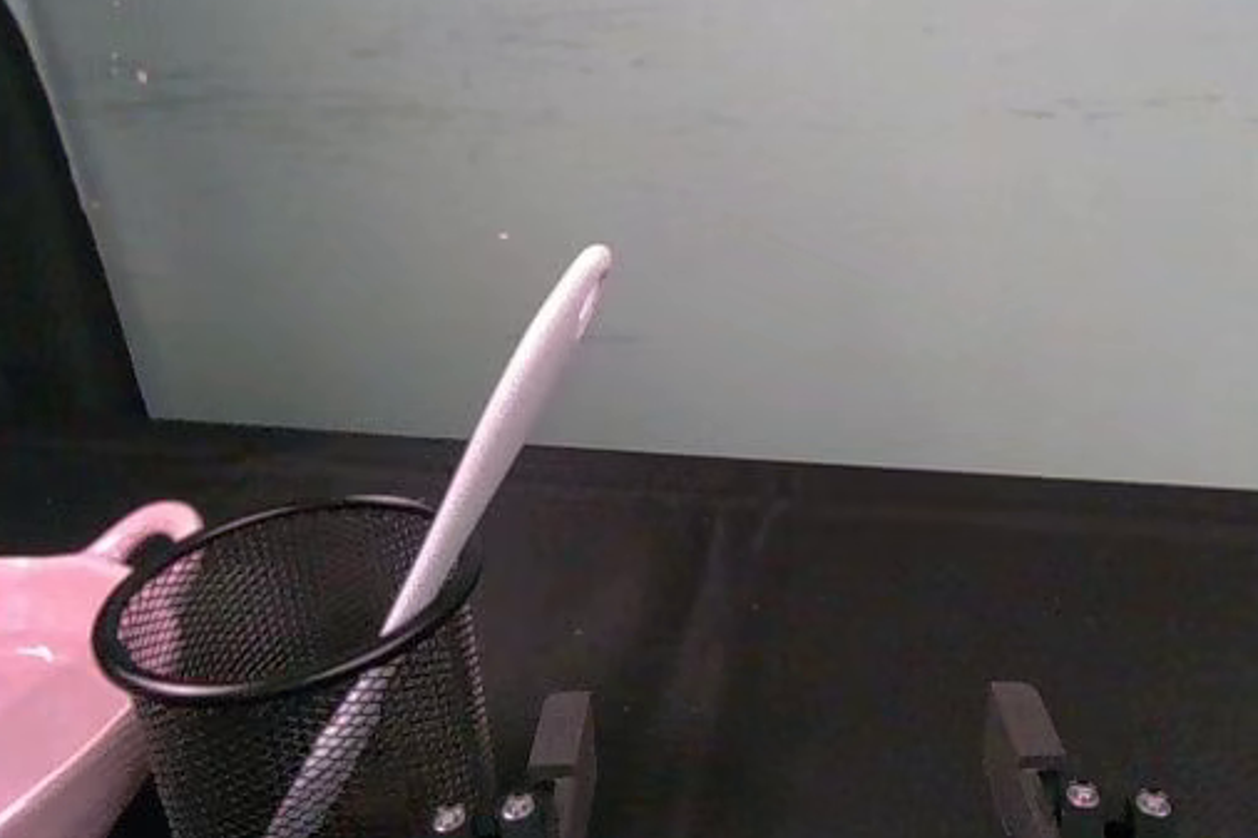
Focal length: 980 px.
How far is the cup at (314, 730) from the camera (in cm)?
23.1
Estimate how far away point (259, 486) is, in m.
0.51
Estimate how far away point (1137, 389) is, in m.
0.78
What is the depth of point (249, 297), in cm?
91.9
